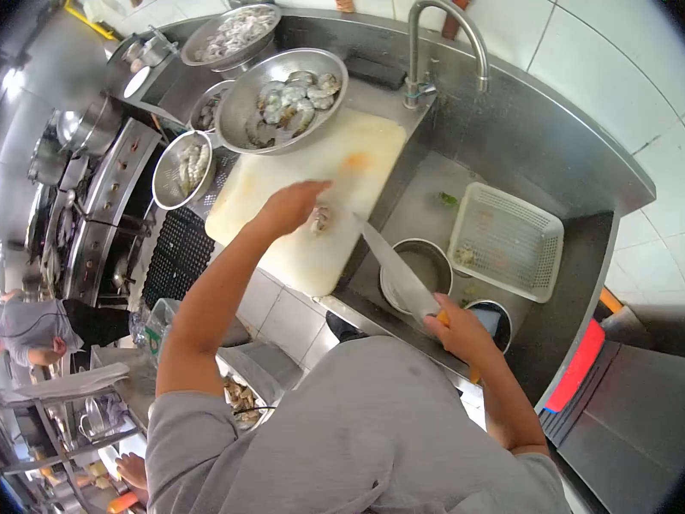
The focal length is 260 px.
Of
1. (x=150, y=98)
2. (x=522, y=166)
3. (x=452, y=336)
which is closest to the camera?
(x=452, y=336)

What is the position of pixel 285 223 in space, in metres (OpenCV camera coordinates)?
(-0.087, -0.052, 0.397)

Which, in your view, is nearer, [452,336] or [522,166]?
[452,336]

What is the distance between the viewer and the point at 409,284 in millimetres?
432

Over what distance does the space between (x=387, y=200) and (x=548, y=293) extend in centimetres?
57.8

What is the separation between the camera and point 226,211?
54.7 centimetres

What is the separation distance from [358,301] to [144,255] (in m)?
1.91

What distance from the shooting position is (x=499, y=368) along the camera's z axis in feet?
1.05

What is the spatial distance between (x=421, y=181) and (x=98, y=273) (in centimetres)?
206.1

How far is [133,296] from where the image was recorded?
1.64 m

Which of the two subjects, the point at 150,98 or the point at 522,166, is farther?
the point at 150,98

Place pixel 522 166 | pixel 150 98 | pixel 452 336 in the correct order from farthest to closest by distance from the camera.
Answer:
pixel 150 98 > pixel 522 166 > pixel 452 336

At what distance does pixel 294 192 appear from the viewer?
402 mm

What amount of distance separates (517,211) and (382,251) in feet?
1.75

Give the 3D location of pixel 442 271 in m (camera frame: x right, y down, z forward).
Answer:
(0.279, 0.041, 0.694)

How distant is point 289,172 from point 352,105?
0.718 ft

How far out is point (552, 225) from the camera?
605mm

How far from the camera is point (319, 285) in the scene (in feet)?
1.63

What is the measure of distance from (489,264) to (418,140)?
1.448ft

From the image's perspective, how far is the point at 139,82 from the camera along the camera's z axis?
29.44 inches

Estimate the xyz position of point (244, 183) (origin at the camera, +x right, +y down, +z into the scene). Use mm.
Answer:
(-216, -161, 538)

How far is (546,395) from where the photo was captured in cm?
37.3
